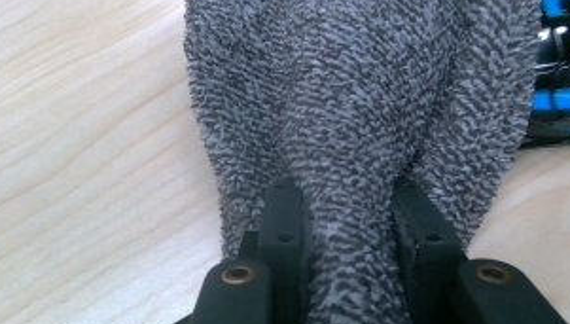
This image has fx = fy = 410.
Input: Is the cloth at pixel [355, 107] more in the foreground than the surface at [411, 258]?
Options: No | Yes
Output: No
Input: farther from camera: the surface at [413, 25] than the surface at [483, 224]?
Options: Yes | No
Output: No
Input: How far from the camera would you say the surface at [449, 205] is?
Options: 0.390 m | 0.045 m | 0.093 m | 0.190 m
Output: 0.093 m
